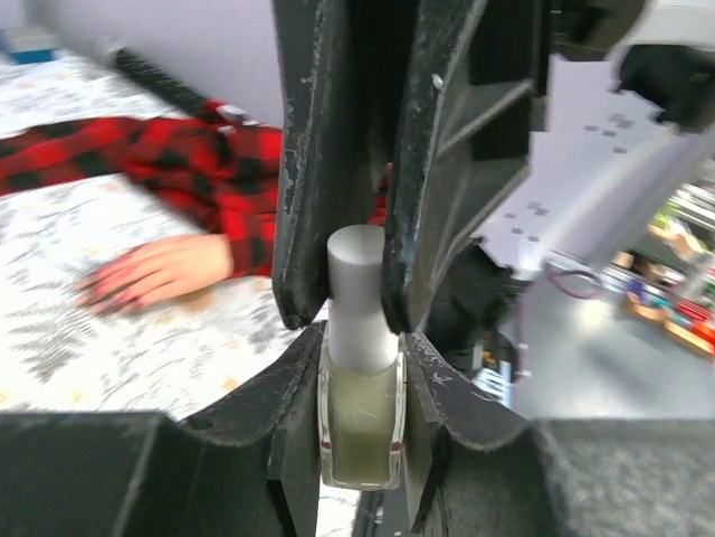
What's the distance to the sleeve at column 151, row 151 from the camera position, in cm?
61.4
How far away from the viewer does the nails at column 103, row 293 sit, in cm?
47.8
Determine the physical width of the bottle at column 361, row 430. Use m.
0.019
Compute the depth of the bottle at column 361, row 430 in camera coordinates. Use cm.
10.9
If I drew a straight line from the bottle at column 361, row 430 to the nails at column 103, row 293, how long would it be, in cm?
45.5
